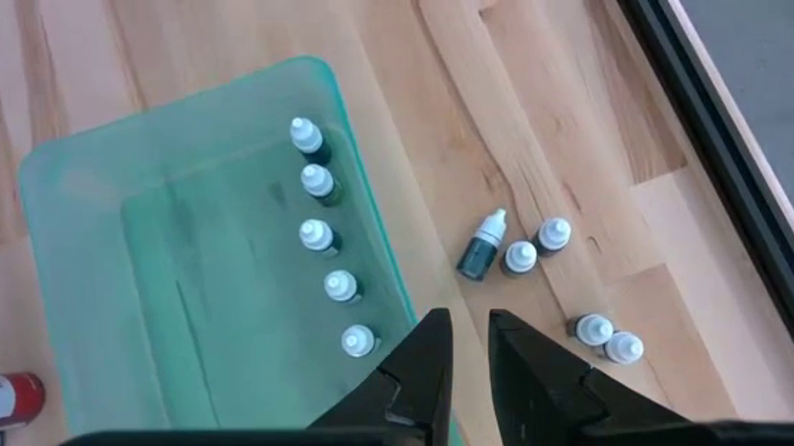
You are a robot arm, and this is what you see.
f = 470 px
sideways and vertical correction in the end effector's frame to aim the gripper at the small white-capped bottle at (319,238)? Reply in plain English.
Move the gripper 7.8 cm to the left and 3.3 cm down.
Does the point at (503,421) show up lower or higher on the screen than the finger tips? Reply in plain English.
The point at (503,421) is lower in the camera image.
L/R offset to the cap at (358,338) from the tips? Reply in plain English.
Looks like 5.3 cm to the left.
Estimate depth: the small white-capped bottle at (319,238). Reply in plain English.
Maybe 27.7 cm.
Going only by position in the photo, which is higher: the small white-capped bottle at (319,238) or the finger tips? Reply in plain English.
In the photo, the small white-capped bottle at (319,238) appears higher than the finger tips.
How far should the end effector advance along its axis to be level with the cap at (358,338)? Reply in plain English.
Estimated 13.1 cm.
